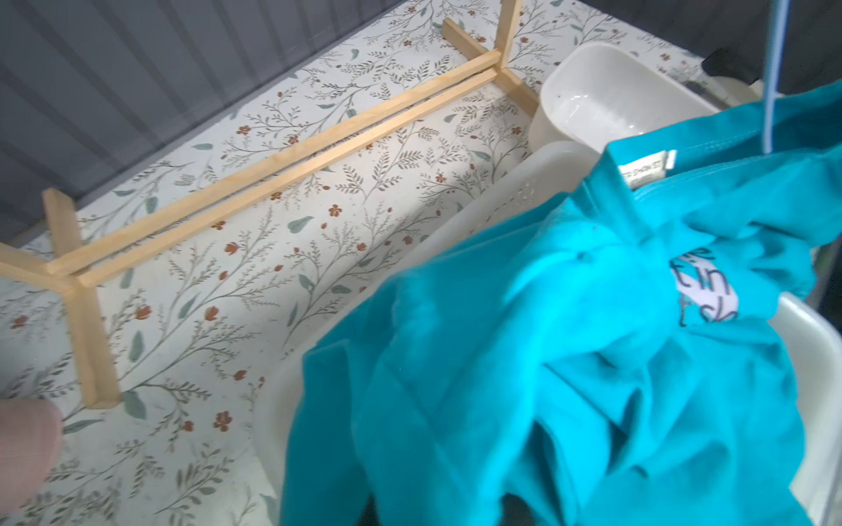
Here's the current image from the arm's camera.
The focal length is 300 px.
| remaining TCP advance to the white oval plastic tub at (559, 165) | 22.5 cm |
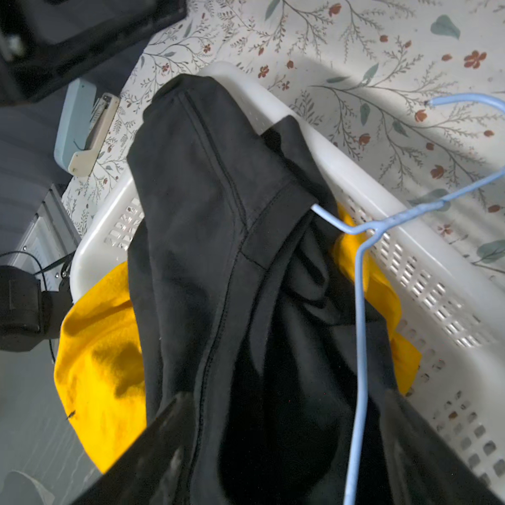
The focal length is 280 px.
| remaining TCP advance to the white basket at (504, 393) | 4.1 cm |
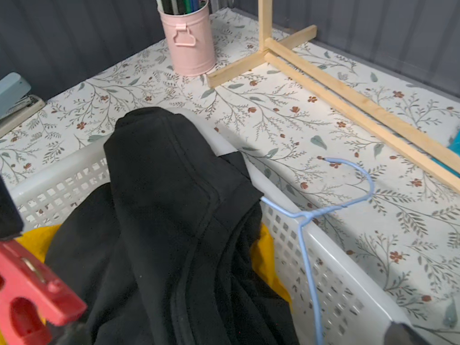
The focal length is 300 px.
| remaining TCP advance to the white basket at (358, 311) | 10.5 cm |
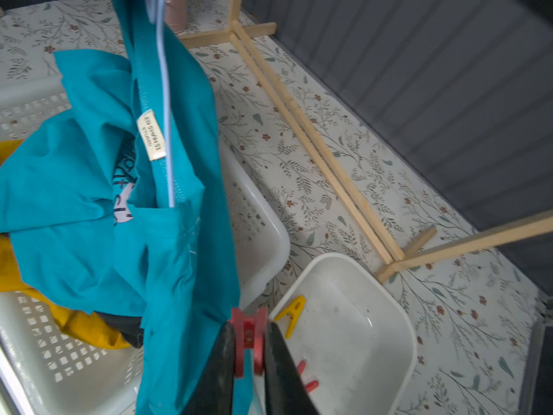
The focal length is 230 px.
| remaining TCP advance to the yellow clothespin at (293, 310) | 16.8 cm |
